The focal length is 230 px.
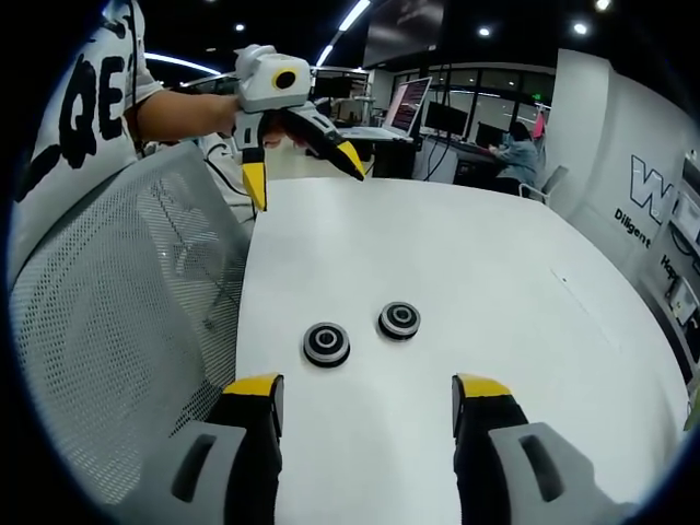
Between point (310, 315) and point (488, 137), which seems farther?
point (488, 137)

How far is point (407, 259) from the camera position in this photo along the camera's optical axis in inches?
13.28

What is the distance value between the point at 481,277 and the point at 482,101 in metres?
4.273

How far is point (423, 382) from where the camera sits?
0.632ft

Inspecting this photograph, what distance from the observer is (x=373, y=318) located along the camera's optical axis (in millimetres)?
248

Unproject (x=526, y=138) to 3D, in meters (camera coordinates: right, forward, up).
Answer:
(1.537, 1.467, 1.191)

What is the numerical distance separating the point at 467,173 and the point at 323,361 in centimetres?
221.7

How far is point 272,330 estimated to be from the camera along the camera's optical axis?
21.9cm

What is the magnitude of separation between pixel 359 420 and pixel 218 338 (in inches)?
6.96

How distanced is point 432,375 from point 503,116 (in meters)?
4.130

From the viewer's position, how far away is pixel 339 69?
11.506ft

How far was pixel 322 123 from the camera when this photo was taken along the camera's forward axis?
221 mm

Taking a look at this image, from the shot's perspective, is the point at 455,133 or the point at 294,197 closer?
the point at 294,197

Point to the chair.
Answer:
(119,316)

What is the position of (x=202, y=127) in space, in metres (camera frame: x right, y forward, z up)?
(-0.216, 0.218, 0.192)

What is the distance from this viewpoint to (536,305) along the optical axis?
287 millimetres

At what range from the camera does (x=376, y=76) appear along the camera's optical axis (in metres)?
3.734

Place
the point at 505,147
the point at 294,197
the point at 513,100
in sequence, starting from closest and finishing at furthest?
the point at 294,197, the point at 505,147, the point at 513,100
